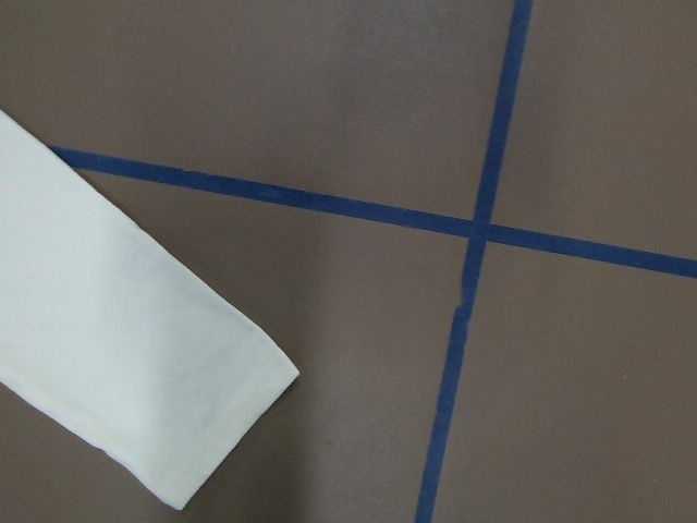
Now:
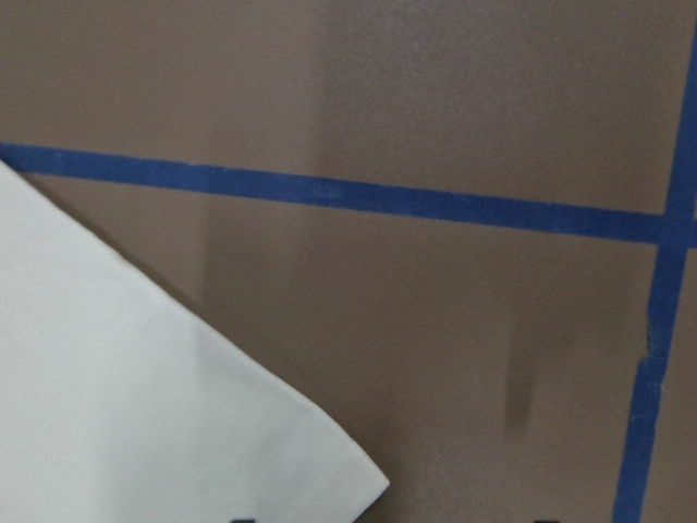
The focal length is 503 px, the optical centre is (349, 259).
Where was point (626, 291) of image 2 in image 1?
[449, 264]
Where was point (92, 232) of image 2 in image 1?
[120, 209]
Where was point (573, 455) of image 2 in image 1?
[414, 364]
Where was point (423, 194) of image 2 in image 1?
[330, 198]
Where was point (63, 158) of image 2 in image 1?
[104, 161]
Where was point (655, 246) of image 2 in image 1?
[466, 239]
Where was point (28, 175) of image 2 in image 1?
[80, 170]
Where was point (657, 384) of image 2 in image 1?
[465, 322]
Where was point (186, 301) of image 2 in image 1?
[179, 256]
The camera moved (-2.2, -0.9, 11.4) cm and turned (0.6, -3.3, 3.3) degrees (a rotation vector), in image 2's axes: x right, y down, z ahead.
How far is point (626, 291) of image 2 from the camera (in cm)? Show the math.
In image 1: (449, 264)
Lens distortion: small
Corrected for the turn = (449, 264) rotated by (-0.6, 3.3, -3.3) degrees = (480, 263)
Disparity in x = 480 - 626 = -146 px
Pixels from centre = 480 - 349 = 131 px
Depth = (focal length × move right - pixels from centre × move ahead) / disparity = (503 × (-2.2) - 131 × 11.4) / (-146) = (-1106.6 - 1493.4) / (-146) = -2600 / (-146) = 17.8 cm
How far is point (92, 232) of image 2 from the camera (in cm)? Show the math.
In image 1: (120, 209)
Lens distortion: small
Corrected for the turn = (120, 209) rotated by (-0.6, 3.3, -3.3) degrees = (152, 228)
Disparity in x = 152 - 92 = 60 px
Pixels from centre = 152 - 349 = -197 px
Depth = (focal length × move right - pixels from centre × move ahead) / disparity = (503 × (-2.2) - (-197) × 11.4) / 60 = (-1106.6 - (-2245.8)) / 60 = 1139.2 / 60 = 19.0 cm
